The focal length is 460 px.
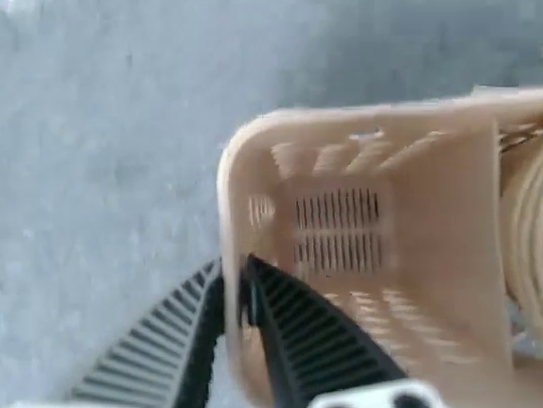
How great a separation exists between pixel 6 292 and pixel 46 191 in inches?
2.50

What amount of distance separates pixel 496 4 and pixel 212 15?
0.450 ft

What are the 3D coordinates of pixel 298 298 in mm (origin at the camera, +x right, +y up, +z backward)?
(6, -22, -109)

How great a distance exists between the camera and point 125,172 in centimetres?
24.7

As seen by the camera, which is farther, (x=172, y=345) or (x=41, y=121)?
(x=41, y=121)

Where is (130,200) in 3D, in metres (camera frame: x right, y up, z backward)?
(-0.077, 0.002, -0.250)

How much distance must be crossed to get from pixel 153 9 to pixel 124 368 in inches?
7.81

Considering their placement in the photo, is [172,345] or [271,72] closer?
[172,345]

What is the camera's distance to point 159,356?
0.090 metres

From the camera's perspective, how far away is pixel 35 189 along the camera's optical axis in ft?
0.824

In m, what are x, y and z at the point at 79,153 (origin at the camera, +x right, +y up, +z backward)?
(-0.104, 0.027, -0.245)

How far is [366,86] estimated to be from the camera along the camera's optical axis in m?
0.224

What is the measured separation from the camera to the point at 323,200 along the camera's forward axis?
21.9 centimetres

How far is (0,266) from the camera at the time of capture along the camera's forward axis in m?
0.258

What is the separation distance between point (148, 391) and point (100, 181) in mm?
187

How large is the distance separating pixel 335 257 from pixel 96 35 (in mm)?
167

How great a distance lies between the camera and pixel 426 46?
219 millimetres

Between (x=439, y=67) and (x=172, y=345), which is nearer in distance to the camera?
(x=172, y=345)

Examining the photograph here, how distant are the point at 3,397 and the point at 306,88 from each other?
244 mm

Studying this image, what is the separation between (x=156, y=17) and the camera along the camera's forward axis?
0.233 metres

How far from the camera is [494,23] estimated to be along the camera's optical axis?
0.704ft
